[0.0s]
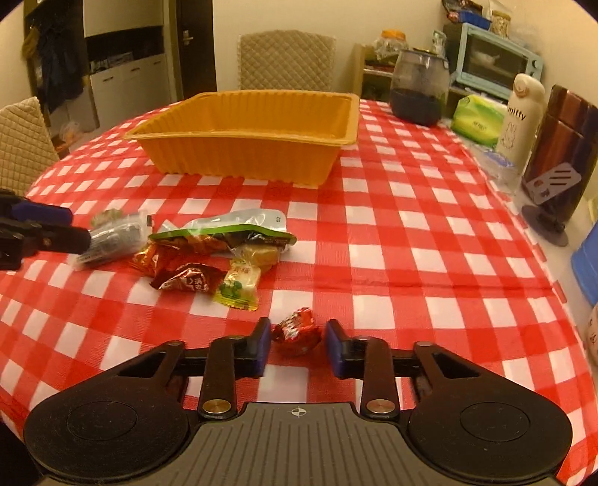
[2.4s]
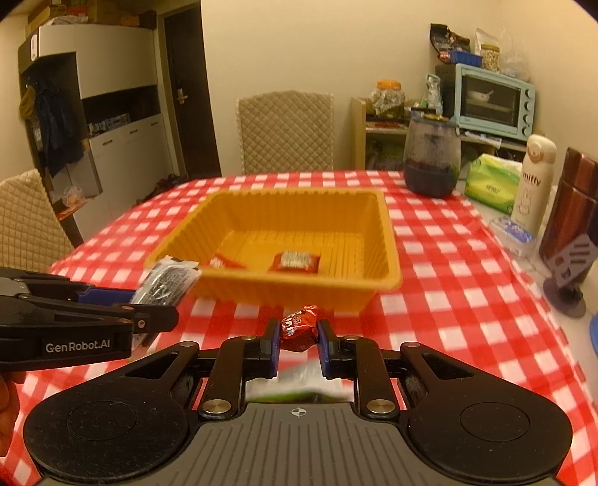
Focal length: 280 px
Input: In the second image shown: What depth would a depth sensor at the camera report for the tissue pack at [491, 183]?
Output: ~48.2cm
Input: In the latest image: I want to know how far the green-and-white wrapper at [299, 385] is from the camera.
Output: ~20.1cm
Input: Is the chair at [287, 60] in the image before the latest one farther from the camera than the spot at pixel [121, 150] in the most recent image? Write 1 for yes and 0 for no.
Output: 0
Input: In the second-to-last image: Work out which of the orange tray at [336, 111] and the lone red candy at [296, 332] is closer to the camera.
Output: the lone red candy
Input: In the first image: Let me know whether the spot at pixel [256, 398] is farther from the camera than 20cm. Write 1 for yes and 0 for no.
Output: 0
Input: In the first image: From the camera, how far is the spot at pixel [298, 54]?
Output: ~97.4cm
